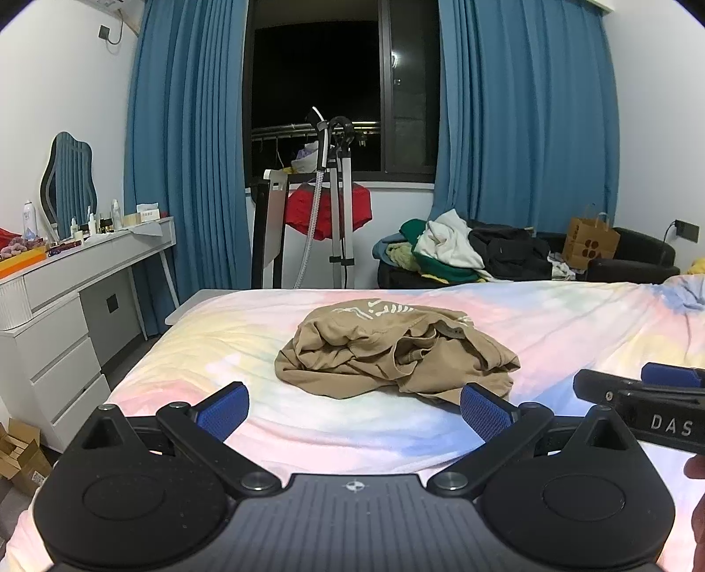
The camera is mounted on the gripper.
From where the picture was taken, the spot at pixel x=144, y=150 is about 1.5 m away.
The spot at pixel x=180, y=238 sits 1.7 m from the camera.
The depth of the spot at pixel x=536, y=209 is 1.7 m.
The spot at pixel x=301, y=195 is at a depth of 1.4 m.
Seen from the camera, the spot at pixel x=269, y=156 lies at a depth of 2.0 m.
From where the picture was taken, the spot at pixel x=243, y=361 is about 0.5 m away.
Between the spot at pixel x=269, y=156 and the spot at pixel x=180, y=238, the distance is 0.8 m.
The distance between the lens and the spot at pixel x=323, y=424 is 0.4 m.
